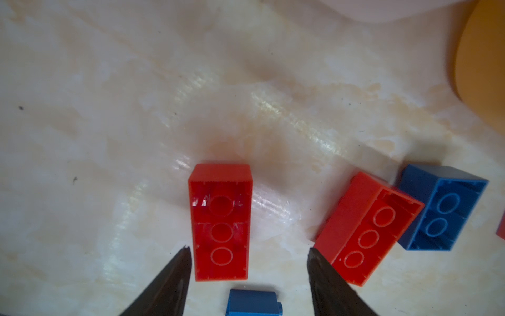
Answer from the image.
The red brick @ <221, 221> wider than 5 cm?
no
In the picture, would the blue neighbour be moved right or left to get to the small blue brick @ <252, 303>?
left
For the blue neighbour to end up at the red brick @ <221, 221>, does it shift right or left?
left
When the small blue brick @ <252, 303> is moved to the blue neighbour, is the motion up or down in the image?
up
